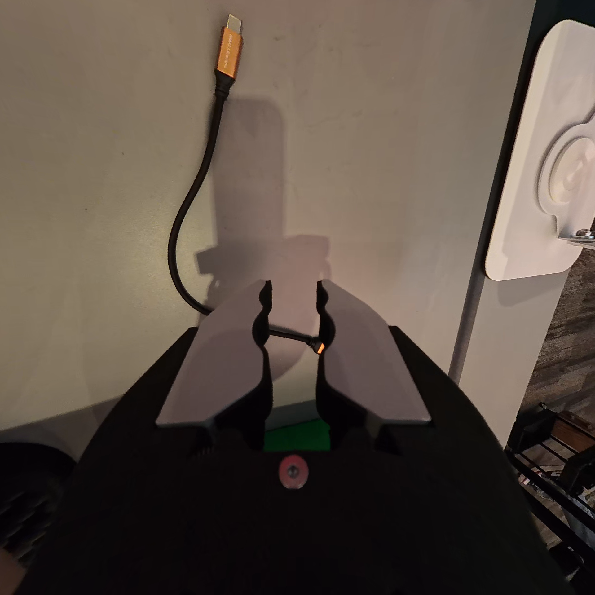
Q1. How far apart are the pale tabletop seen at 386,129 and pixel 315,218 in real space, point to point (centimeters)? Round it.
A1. 9 cm

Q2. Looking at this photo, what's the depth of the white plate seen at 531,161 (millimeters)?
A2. 245 mm

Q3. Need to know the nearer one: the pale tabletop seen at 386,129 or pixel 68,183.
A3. Pixel 68,183

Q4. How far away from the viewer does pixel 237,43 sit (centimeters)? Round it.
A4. 14 cm

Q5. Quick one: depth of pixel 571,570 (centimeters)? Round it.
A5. 163 cm

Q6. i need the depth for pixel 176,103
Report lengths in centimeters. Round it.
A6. 15 cm

